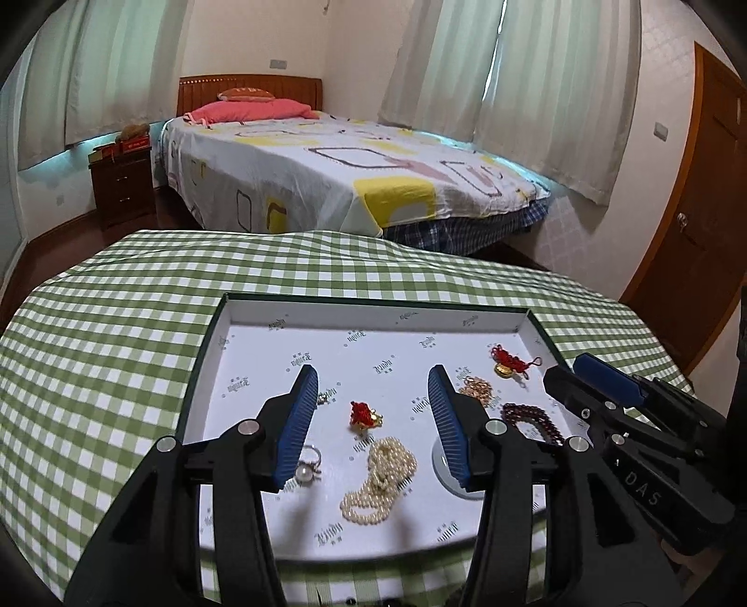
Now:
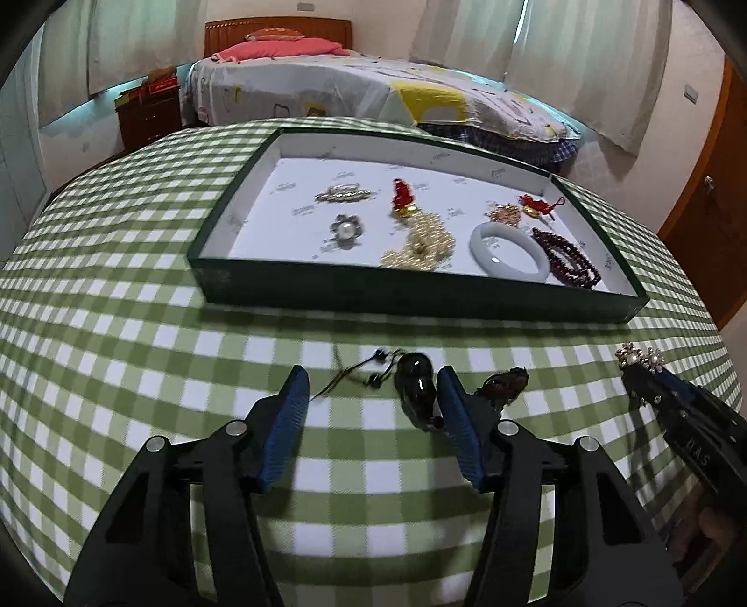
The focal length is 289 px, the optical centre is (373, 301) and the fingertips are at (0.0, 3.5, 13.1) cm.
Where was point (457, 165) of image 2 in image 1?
[425, 321]
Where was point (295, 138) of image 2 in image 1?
[244, 305]
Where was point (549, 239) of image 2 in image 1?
[522, 412]
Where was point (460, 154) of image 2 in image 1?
[428, 311]
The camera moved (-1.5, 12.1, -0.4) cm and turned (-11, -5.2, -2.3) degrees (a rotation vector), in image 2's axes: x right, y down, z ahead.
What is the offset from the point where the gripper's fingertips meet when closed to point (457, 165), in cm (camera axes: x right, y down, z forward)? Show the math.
Match in image 1: (425, 321)
Lens distortion: too large to triangulate
Estimated depth: about 28.8 cm
Right of the camera: about 9.4 cm
Down from the camera: about -15.2 cm
Offset = (right, down, depth) - fingertips = (9.4, -15.2, 28.8) - (0.0, 3.5, 13.1) = (9.4, -18.7, 15.7) cm
Would the fingertips close on that exact spot? no
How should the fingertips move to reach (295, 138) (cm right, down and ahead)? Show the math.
Match in image 1: (244, 305)
Lens distortion: too large to triangulate
Estimated depth: about 25.8 cm
Right of the camera: about -8.2 cm
Down from the camera: about -17.0 cm
Offset = (right, down, depth) - fingertips = (-8.2, -17.0, 25.8) - (0.0, 3.5, 13.1) = (-8.2, -20.5, 12.7) cm
Would the fingertips close on that exact spot? no
